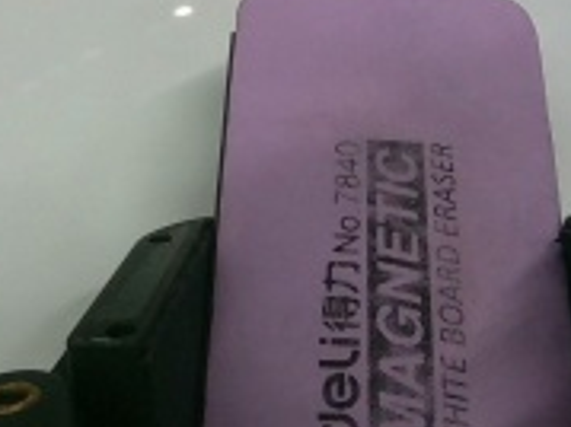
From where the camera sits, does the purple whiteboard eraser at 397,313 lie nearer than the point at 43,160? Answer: Yes
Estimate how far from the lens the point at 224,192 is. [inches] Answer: 3.6in
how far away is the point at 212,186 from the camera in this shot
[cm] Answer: 13.8cm
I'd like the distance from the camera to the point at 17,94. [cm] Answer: 15.0cm
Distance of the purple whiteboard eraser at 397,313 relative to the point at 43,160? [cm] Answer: 8.8cm
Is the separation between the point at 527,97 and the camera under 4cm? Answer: No
